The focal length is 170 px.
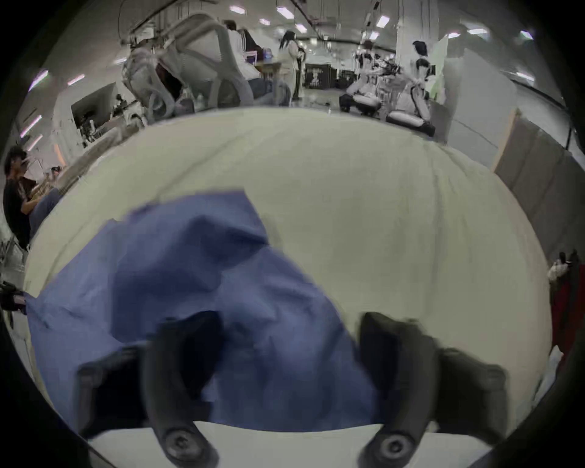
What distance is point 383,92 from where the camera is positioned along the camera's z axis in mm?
2189

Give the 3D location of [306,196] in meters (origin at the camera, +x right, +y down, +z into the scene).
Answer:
(0.016, -0.042, 0.190)

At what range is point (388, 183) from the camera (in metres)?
0.214

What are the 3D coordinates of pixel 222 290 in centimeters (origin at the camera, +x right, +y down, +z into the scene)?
(-7.0, 5.6, 15.9)

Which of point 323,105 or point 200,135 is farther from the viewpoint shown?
point 323,105

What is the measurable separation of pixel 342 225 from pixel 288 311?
95 millimetres

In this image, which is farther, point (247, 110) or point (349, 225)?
point (247, 110)

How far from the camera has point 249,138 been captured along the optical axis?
1.067 ft

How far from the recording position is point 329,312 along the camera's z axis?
142 millimetres

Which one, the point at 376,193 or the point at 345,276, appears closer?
the point at 345,276

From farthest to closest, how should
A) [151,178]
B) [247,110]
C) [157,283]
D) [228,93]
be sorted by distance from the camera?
[228,93]
[247,110]
[151,178]
[157,283]

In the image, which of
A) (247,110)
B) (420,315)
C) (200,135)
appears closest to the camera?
(420,315)

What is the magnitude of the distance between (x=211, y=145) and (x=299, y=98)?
4.392 metres

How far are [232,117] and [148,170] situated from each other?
361 mm

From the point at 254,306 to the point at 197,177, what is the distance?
0.200 metres

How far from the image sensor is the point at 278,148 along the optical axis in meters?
0.280

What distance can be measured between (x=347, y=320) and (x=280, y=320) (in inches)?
2.32

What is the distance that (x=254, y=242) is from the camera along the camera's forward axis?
193 mm

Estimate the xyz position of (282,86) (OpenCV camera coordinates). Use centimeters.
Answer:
(-6.8, -102.1, 91.3)

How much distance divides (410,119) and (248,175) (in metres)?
2.511

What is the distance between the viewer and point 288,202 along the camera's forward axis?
0.184 m

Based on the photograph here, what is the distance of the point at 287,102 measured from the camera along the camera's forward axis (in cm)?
109.4

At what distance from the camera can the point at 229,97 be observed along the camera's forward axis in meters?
0.703
